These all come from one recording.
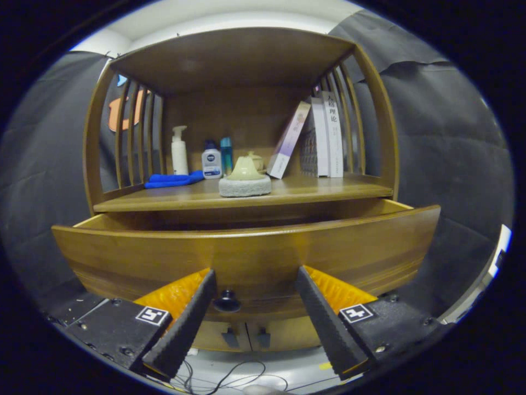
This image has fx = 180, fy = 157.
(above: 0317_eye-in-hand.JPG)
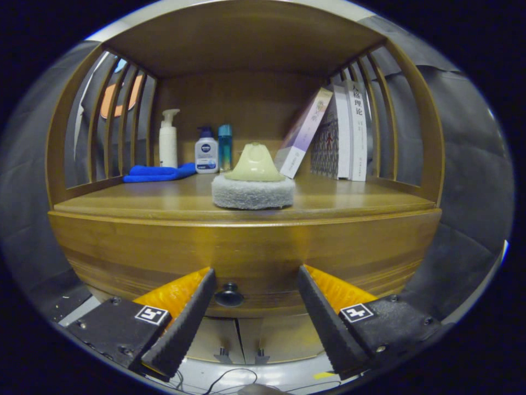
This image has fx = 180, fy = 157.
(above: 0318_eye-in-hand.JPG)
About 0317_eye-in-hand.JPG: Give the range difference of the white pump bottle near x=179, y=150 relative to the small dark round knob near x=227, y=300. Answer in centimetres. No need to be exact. ~30cm.
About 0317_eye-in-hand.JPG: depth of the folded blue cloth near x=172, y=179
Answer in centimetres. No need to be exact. ~38cm.
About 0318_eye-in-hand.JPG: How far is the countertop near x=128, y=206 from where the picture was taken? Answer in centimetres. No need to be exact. ~13cm.
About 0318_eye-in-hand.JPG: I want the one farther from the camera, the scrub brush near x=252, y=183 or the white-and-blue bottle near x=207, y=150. The white-and-blue bottle.
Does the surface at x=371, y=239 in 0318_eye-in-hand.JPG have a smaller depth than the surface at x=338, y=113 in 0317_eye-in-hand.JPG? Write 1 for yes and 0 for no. 1
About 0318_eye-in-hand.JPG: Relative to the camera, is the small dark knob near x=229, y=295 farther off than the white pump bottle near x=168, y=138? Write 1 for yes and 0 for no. 0
